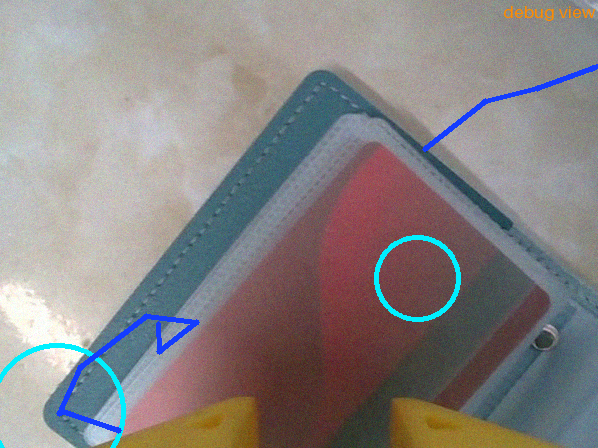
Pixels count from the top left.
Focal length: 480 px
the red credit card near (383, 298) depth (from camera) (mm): 103
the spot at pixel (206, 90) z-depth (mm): 118
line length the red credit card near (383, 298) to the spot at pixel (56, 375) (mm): 81
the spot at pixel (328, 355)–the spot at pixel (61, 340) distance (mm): 66
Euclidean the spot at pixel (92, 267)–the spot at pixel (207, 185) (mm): 34
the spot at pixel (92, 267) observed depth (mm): 117
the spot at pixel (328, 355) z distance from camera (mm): 104
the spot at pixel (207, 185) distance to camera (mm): 117
